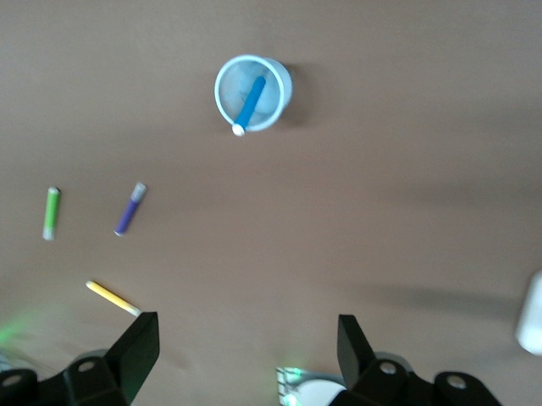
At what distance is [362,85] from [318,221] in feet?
0.753

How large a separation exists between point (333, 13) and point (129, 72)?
0.331m

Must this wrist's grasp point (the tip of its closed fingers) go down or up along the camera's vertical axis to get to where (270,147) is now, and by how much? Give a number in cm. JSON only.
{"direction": "up", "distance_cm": 15.2}

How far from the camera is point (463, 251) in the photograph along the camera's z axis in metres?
0.535

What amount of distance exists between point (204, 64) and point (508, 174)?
1.578 feet

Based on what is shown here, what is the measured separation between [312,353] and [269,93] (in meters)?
0.533

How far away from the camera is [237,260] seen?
63.8 cm

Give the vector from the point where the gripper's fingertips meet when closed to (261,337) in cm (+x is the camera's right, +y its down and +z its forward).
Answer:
(-1.5, 22.8, 54.4)

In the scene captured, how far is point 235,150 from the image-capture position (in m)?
0.547

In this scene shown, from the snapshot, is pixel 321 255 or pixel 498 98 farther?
pixel 321 255

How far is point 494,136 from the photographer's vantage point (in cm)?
45.7

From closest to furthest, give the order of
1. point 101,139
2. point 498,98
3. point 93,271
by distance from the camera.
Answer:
1. point 498,98
2. point 101,139
3. point 93,271

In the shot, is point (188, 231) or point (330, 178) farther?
point (188, 231)

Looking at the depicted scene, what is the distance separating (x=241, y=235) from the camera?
61.2 centimetres

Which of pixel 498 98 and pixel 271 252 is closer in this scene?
pixel 498 98

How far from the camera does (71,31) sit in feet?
1.714

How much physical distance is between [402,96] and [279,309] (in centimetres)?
45.5

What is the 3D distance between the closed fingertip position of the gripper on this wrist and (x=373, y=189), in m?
0.408

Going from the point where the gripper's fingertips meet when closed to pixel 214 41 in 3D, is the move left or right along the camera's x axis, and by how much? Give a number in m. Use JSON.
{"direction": "left", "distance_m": 0.076}

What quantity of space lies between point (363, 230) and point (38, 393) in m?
0.509

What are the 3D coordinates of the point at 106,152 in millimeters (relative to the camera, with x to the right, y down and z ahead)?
(-308, -95, 601)

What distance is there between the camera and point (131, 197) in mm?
622

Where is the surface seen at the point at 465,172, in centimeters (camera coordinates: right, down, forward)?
(28.6, -4.8, 48.4)

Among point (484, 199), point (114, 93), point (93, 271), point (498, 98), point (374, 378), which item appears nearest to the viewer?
point (374, 378)

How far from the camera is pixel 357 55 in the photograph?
45.2 cm

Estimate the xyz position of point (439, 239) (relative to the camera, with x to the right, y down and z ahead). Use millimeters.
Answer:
(274, 58, 535)

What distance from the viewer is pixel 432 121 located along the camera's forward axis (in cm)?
46.6
